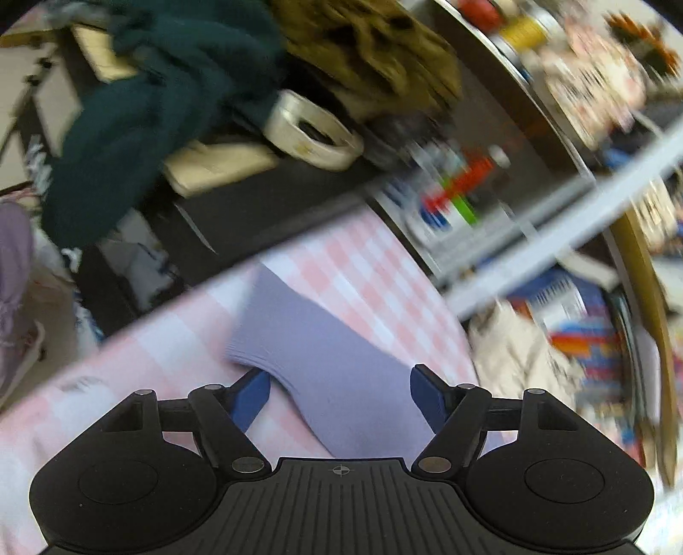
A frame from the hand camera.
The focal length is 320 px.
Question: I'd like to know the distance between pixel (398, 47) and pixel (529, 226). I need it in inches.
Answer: roughly 12.2 in

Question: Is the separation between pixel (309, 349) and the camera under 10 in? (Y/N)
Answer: Y

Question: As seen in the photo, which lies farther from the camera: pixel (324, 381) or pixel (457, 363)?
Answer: Pixel (457, 363), I'd say.

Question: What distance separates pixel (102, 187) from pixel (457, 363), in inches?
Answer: It's about 15.5 in.

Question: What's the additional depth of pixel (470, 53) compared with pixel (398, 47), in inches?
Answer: 7.9 in more distance.

